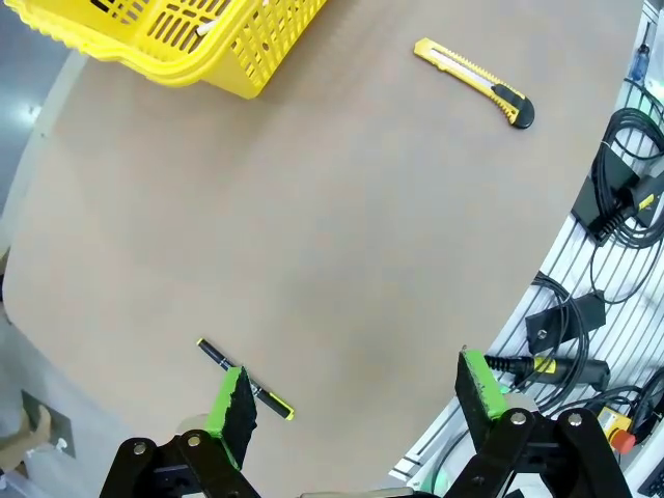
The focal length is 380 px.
### What depth would a depth sensor at the camera report for the spot at pixel [302, 259]? (in metres) Round it.
Roughly 0.38 m.

### What depth does the camera see the spot at pixel [523, 348] at? (in metres) Round it.
Depth: 0.51 m.

### In the actual world, the spot at pixel [302, 259] is how far from the spot at pixel [115, 191]? (in metres) Round it.
0.23 m or so.

